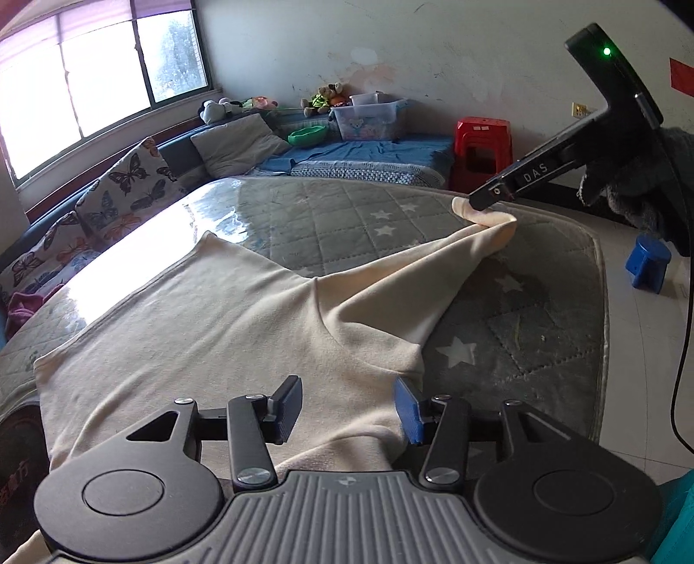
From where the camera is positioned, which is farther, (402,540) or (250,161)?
(250,161)

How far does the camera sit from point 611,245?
51.20 inches

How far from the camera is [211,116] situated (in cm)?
185.7

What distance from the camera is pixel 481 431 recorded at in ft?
0.293

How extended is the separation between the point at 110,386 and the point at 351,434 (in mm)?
207

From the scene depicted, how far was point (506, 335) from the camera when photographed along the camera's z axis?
19.8cm

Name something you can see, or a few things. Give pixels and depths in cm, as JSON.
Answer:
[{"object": "cloth", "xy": [226, 321], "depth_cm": 24.6}, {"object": "red stool", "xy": [482, 147], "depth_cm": 143.0}]

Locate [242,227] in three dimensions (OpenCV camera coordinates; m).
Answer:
(-0.137, -0.102, 0.393)

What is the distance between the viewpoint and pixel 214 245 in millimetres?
348

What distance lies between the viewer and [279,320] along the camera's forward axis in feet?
0.768

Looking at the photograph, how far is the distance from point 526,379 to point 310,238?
25.3 cm

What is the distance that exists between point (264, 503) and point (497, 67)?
6.815 ft

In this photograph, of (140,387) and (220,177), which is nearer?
(140,387)

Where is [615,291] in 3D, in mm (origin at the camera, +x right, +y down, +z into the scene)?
(1174, -65, 1060)

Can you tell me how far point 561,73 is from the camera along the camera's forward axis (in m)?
1.132

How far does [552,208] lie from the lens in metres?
1.654

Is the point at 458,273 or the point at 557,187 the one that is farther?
the point at 557,187

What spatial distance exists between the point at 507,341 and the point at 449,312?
0.048 m
